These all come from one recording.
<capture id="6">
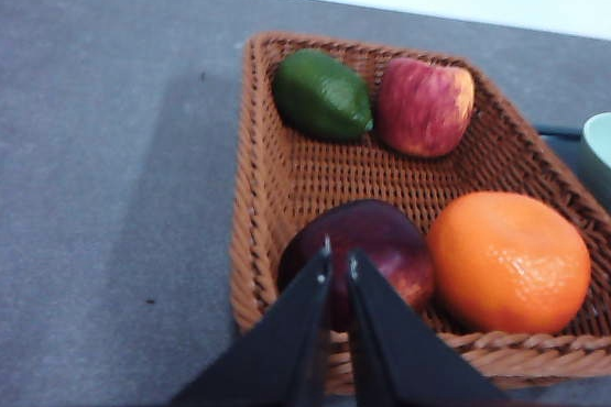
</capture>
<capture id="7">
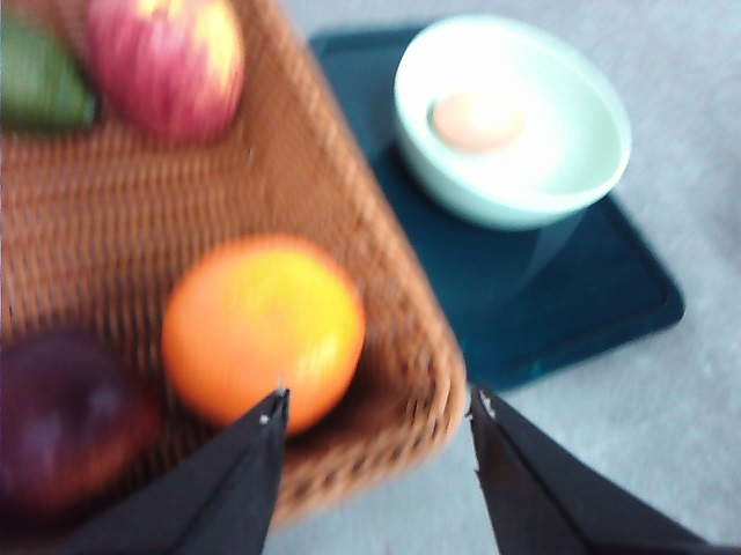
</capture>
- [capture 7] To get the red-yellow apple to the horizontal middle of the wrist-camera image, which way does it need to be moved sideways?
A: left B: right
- B: right
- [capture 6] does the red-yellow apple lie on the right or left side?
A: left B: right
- B: right
